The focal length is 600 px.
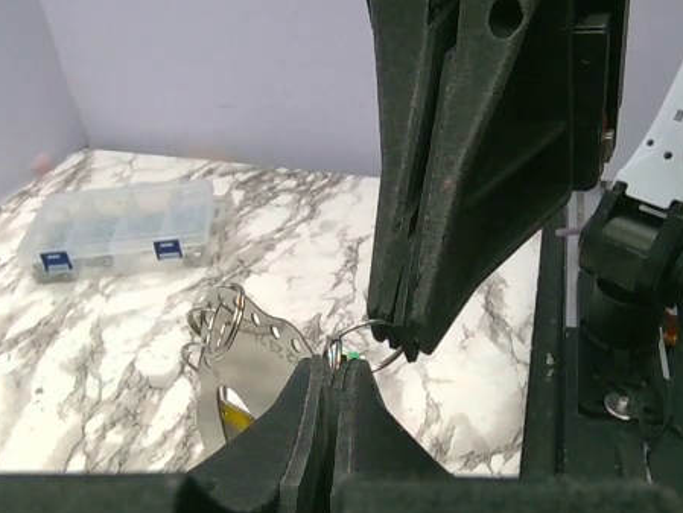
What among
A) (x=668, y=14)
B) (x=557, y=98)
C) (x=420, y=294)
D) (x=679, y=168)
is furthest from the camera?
(x=668, y=14)

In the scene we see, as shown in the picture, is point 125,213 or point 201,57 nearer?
point 125,213

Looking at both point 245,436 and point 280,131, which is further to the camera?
point 280,131

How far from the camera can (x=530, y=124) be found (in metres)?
0.171

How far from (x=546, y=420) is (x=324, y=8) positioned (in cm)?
56.3

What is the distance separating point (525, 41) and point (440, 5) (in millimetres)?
26

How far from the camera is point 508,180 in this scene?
17.8 centimetres

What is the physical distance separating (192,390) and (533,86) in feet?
1.419

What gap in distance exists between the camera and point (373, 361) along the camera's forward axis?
538 mm

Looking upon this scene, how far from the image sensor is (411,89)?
0.151 meters

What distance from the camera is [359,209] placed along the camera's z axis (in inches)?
30.08

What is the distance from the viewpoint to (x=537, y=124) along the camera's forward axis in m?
0.171

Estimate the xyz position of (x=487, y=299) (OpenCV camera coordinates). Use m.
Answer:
(0.150, 0.044, 0.605)

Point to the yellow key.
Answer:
[235, 414]

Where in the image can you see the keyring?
[365,335]

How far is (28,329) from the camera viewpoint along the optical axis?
602 mm

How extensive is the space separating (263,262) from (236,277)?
0.128 feet

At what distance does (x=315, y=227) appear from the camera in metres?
0.734

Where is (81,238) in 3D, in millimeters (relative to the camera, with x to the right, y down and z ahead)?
(-291, -20, 681)
